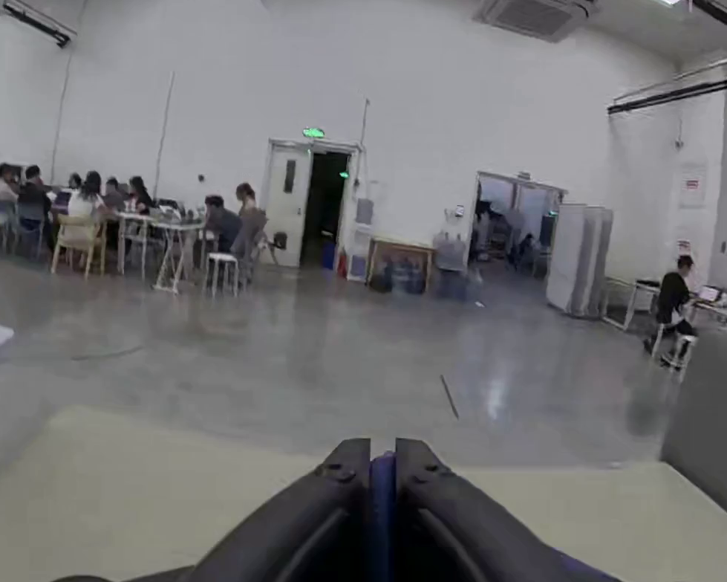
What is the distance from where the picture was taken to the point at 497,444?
226.6 centimetres

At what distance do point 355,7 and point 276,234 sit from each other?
420.4cm

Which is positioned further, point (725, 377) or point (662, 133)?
point (662, 133)

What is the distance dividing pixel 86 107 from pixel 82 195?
148.80 inches

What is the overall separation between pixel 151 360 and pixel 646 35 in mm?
9199

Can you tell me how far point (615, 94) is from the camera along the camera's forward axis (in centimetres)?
661.6

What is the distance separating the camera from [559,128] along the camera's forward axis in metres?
6.77

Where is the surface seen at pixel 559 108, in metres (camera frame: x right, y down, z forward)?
(3.584, -3.329, 6.693)

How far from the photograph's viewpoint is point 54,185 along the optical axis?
261.62 inches

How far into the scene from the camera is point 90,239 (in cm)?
428.8

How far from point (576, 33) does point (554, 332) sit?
5.76 meters

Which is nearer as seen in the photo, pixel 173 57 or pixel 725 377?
pixel 725 377

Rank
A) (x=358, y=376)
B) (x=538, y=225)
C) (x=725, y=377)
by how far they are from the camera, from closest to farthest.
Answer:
1. (x=725, y=377)
2. (x=358, y=376)
3. (x=538, y=225)

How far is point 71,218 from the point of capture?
4.06m

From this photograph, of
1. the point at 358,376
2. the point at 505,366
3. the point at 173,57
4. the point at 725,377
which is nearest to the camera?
the point at 725,377

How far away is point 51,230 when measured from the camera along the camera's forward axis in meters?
4.55

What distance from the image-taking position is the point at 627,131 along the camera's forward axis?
22.232ft

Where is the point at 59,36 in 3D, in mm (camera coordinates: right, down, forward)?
(-5928, -4707, 5703)

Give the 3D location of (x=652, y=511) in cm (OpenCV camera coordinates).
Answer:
(79.0, 63.2, 89.4)

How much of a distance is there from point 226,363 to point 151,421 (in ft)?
3.26

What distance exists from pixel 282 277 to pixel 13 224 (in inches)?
158.79

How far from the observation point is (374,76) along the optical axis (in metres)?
6.53

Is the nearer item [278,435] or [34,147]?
[278,435]
